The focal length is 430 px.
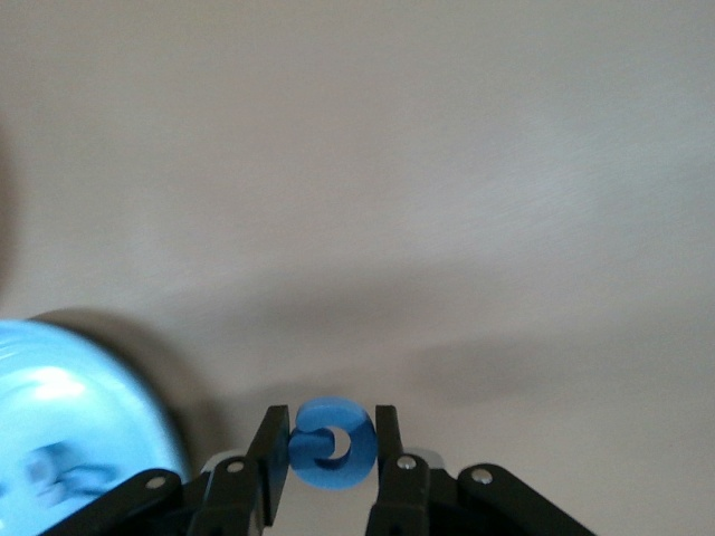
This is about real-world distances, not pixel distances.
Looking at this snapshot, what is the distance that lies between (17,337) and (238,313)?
5.00 inches

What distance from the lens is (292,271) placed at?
0.23m

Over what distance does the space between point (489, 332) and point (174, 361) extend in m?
0.17

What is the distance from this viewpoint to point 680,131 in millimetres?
202

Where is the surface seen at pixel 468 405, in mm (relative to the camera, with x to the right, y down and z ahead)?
(56, 70, 221)

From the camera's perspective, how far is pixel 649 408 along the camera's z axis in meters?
0.21

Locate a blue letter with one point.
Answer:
[334,446]

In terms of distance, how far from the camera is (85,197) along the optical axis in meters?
0.25

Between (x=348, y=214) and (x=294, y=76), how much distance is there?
8.0 cm

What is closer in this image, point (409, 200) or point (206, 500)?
point (206, 500)

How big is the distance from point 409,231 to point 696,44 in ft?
0.52

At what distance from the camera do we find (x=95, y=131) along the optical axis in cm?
24.8

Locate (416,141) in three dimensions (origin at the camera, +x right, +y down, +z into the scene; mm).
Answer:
(29, -66, 221)

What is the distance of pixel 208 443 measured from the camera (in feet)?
0.80

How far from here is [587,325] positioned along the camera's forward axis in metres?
0.21

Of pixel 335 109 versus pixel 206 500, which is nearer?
pixel 206 500

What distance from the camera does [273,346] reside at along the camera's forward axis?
23.6 centimetres
